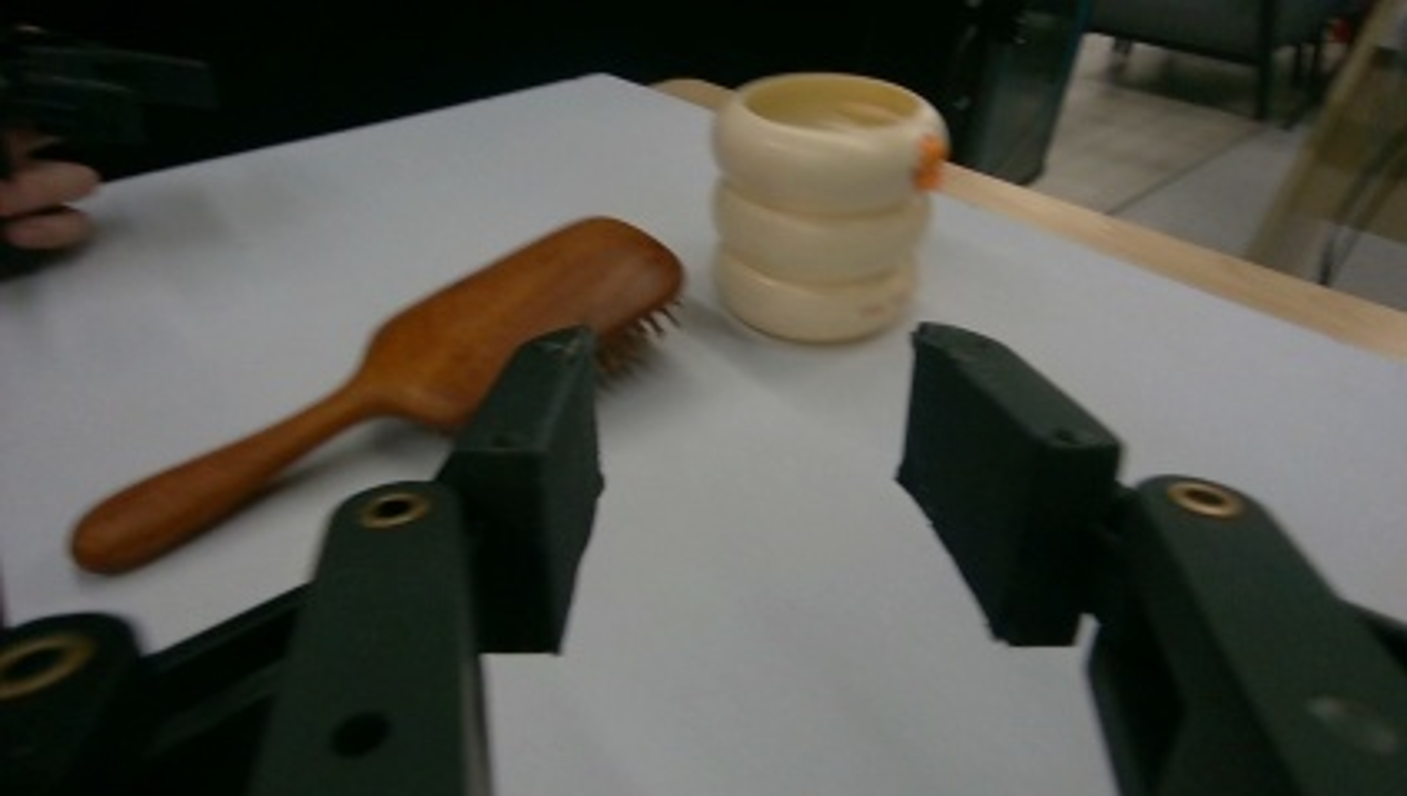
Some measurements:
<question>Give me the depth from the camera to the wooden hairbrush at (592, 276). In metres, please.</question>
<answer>0.294</answer>
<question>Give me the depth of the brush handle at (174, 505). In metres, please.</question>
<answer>0.244</answer>
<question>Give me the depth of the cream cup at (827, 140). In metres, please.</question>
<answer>0.285</answer>
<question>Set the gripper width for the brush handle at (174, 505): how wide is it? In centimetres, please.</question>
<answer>2.1</answer>
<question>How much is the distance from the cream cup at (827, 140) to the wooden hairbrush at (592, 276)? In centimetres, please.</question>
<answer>10.9</answer>
